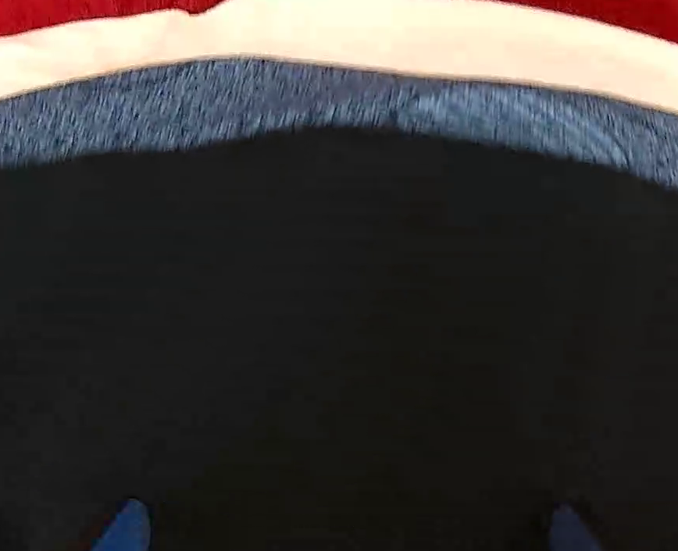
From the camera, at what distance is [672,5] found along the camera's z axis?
0.176 metres

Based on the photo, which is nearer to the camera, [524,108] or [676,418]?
[676,418]

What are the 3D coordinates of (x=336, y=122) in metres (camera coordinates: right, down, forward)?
(-0.001, -0.052, 0.158)

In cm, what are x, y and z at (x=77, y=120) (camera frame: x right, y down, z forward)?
(-10.2, -6.5, 16.4)

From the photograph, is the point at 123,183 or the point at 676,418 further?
the point at 123,183

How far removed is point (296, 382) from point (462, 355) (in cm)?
4.7

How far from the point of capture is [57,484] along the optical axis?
0.392ft

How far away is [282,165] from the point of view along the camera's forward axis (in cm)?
15.4

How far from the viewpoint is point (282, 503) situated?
11.7 centimetres

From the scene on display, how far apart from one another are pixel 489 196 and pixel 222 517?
12.6 cm

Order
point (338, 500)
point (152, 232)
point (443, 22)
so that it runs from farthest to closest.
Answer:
1. point (443, 22)
2. point (152, 232)
3. point (338, 500)

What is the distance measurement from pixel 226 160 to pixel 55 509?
12.6 cm

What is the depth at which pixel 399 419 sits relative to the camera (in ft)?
0.408

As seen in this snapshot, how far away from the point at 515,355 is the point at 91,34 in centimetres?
26.4

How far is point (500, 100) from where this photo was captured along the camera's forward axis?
160 mm

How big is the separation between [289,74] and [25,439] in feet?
0.508

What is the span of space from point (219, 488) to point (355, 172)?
10.3 centimetres

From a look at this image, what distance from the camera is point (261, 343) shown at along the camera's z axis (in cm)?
13.4

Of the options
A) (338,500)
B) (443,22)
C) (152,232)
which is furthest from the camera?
(443,22)

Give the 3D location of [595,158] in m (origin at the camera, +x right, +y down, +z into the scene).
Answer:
(0.092, -0.046, 0.155)

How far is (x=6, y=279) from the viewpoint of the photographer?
0.148m

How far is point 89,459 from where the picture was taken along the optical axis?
123 mm

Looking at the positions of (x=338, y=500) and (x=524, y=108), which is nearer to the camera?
(x=338, y=500)
